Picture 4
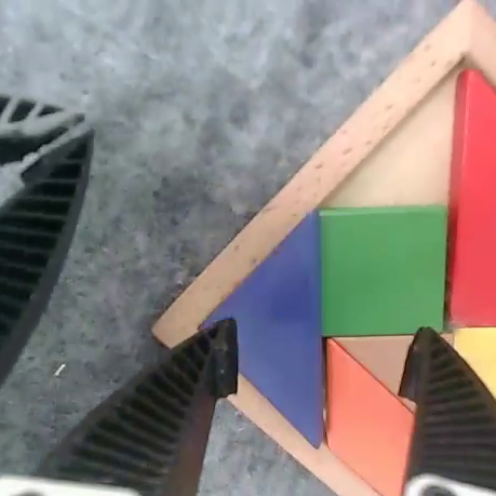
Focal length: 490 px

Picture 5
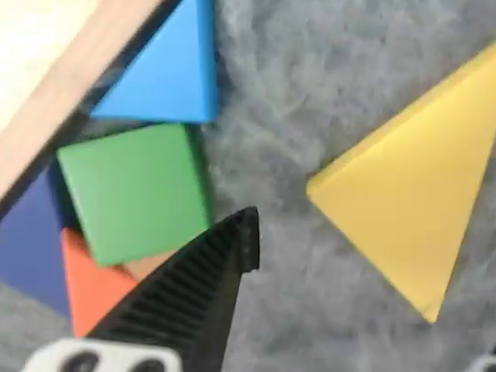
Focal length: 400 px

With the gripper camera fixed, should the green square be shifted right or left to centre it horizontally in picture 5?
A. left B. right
B.

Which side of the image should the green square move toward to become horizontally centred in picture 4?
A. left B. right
A.

